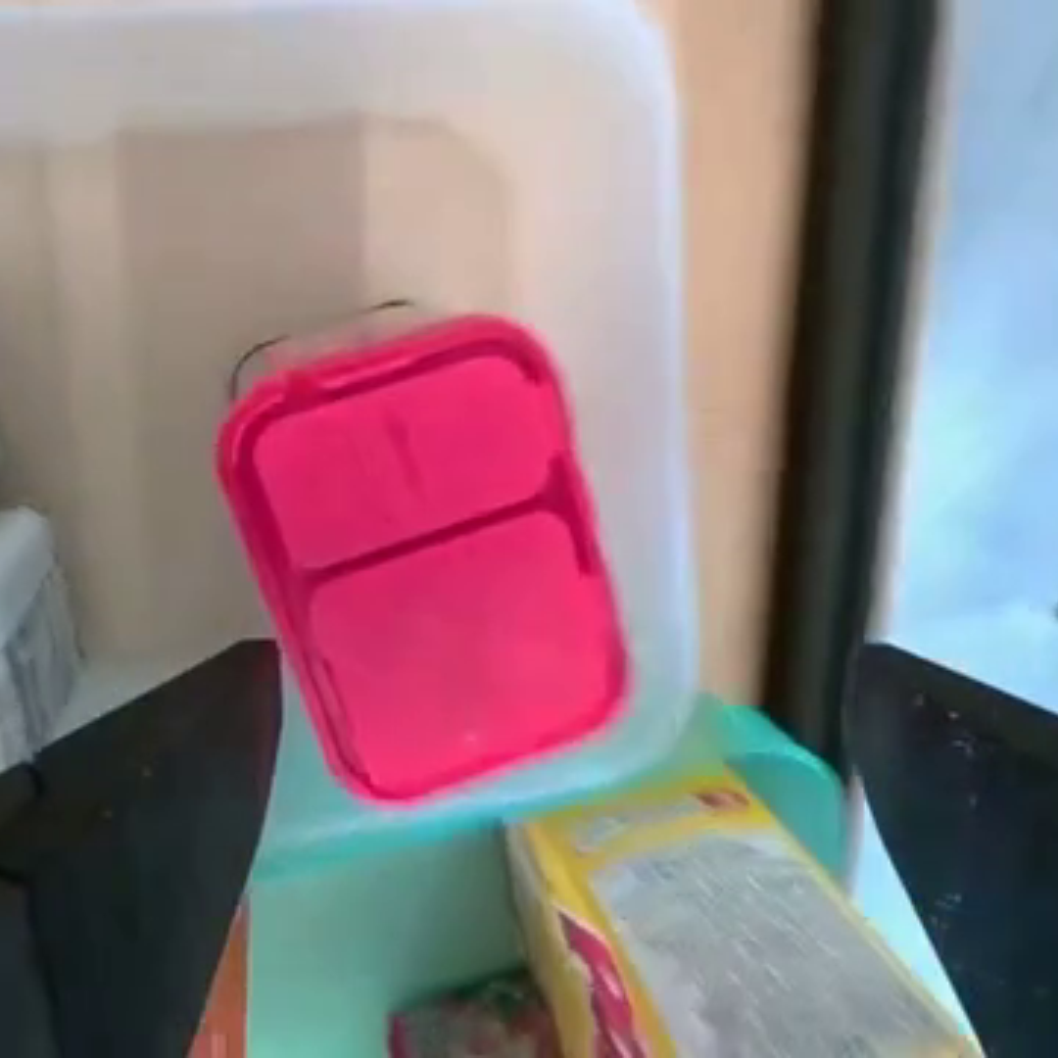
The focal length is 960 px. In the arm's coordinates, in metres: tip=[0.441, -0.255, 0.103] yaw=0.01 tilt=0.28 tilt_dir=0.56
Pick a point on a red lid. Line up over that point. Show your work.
Red lid: pixel (401, 468)
Going straight down, the gripper lands at: (510, 609)
Offset right in the picture ≈ -0.015 m
Offset up in the picture ≈ 0.021 m
Picture right, in the arm's axes = (cos(yaw), sin(yaw)) = (cos(0.01), sin(0.01)) = (1.000, 0.010)
Picture up, in the arm's axes = (-sin(yaw), cos(yaw)) = (-0.010, 1.000)
Move = offset right * picture right + offset up * picture up = -0.015 * (1.000, 0.010) + 0.021 * (-0.010, 1.000) = (-0.015, 0.021) m
Target = tip + move = (0.441, -0.255) + (-0.015, 0.021) = (0.426, -0.234) m
Distance to move = sqrt((-0.015)^2 + 0.021^2) = 0.026 m
Lined up to begin with (within 0.02 m)? 0.026 >= 0.02, so no
